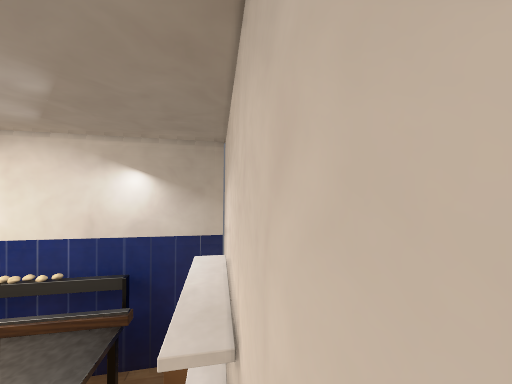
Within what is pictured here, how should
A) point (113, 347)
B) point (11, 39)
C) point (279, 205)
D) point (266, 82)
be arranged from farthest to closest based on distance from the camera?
point (113, 347) > point (11, 39) > point (266, 82) > point (279, 205)

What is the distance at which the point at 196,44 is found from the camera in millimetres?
823

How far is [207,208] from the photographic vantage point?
2473 millimetres

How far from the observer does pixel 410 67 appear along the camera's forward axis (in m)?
0.081

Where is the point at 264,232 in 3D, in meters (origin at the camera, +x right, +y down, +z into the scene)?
(0.014, 0.067, 0.334)

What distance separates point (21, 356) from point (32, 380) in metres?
0.356

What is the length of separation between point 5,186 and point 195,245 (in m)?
2.030

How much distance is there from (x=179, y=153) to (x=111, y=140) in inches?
29.03

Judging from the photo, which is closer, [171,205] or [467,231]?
[467,231]

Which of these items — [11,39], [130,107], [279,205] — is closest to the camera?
[279,205]

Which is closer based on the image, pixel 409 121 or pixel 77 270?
pixel 409 121

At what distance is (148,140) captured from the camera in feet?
7.690

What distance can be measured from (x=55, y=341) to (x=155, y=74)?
2.324 metres

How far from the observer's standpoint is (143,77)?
1072 mm

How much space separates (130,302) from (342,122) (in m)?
2.973

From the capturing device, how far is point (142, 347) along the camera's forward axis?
2.357 m

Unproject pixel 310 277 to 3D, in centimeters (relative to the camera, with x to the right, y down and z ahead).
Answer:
(4.5, 7.0, 16.6)

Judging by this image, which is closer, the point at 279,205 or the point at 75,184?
the point at 279,205

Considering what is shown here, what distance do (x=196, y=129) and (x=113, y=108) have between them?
682mm

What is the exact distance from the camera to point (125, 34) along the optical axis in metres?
0.774

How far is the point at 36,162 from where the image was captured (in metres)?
2.148

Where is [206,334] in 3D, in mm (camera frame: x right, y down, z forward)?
(-191, 550, 780)

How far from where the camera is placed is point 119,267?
2.304m
